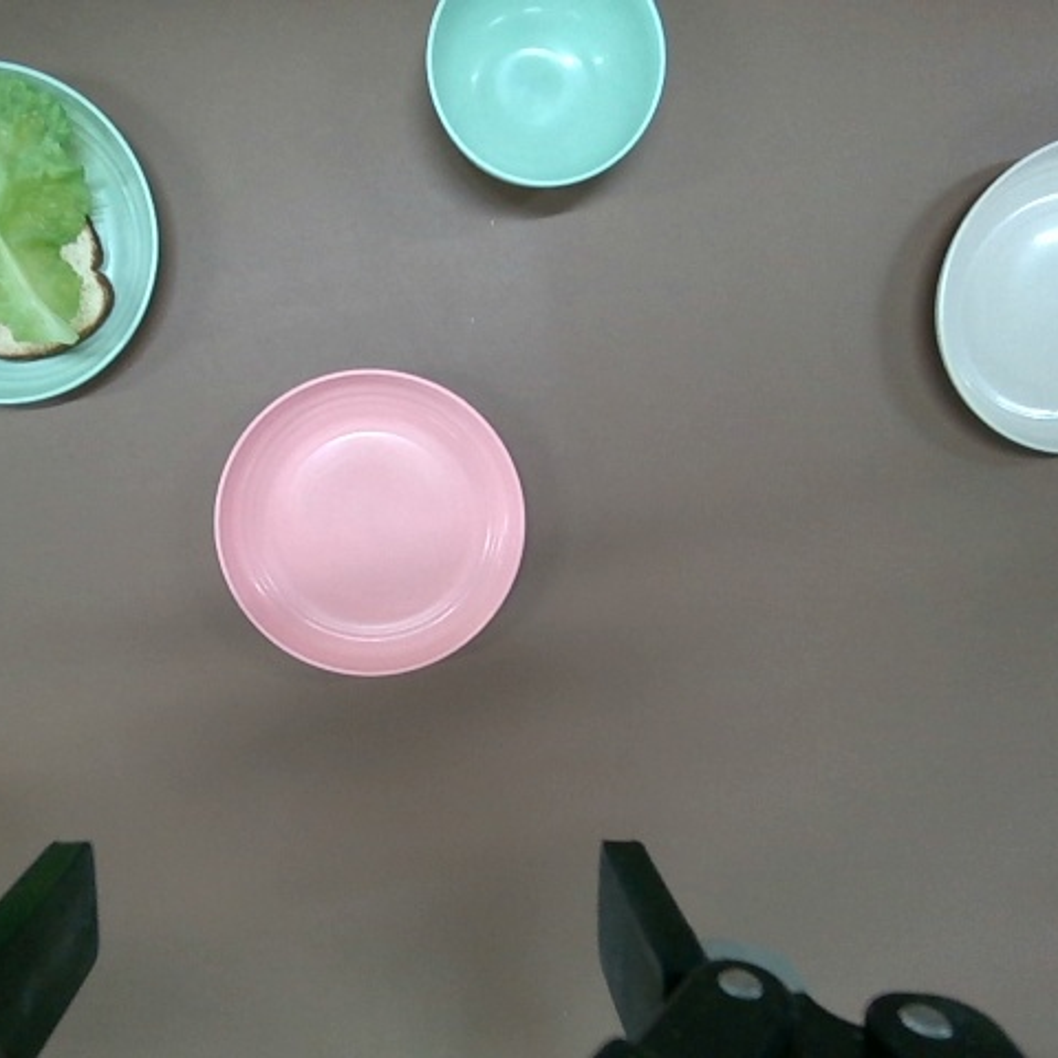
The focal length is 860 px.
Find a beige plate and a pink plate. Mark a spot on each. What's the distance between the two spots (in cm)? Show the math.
Beige plate: pixel (1032, 292), depth ≈ 54.3 cm
Pink plate: pixel (371, 519), depth ≈ 56.5 cm
Difference across the image ≈ 44.9 cm
Depth difference = 56.5 - 54.3 = 2.2 cm
Straight-line distance = √(difference across the image² + depth difference²) = √(44.9² + 2.2²) = 45.0 cm
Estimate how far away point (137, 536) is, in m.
0.567
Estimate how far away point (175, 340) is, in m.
0.547
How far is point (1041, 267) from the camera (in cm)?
54.1
